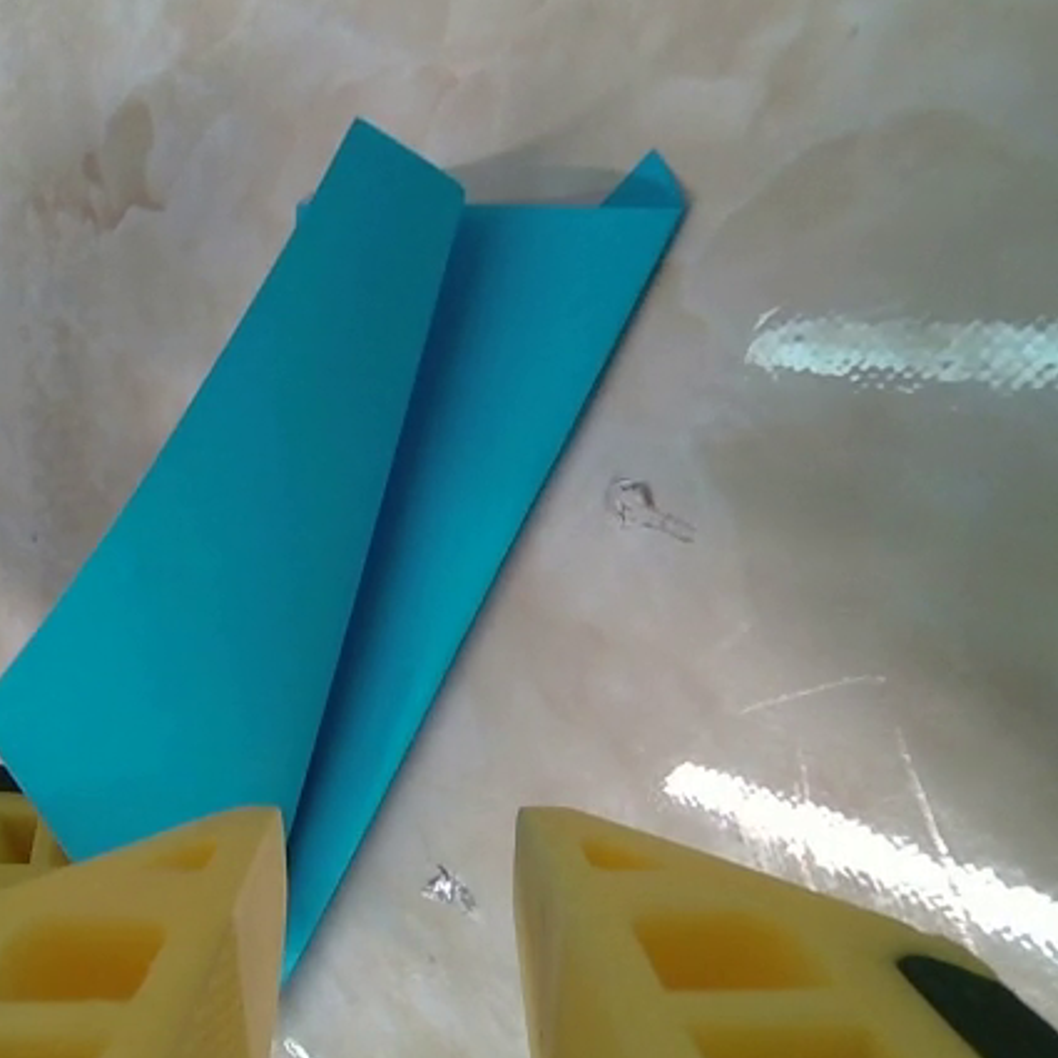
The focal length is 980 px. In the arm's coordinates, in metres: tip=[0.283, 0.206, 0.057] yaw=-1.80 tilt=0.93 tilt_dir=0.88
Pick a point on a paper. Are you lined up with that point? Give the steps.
Paper: at (255, 653)
Where the gripper would land if lowered straight down: (698, 736)
Offset right in the picture ≈ -0.058 m
Offset up in the picture ≈ 0.004 m
Picture right, in the arm's axes = (cos(yaw), sin(yaw)) = (cos(-1.80), sin(-1.80)) = (-0.227, -0.974)
Picture up, in the arm's axes = (-sin(yaw), cos(yaw)) = (0.974, -0.227)
Move = offset right × picture right + offset up × picture up = -0.058 × (-0.227, -0.974) + 0.004 × (0.974, -0.227) = (0.017, 0.056) m
Goal = tip + move = (0.283, 0.206) + (0.017, 0.056) = (0.300, 0.262) m
Length of the move = √(0.017² + 0.056²) = 0.059 m
Lined up (within 0.02 m)? 0.059 ≥ 0.02, so no
